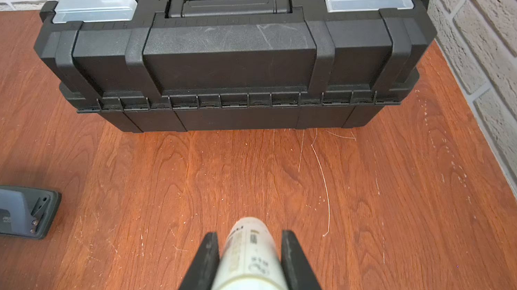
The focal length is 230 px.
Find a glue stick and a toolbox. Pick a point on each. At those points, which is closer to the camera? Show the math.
Glue stick: at (251, 265), depth ≈ 6.4 cm
Toolbox: at (229, 53), depth ≈ 22.2 cm
Depths: 6.4 < 22.2
Closer to the camera: glue stick
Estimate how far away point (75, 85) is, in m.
0.250
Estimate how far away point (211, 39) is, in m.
0.220
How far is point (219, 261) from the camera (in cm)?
7.6
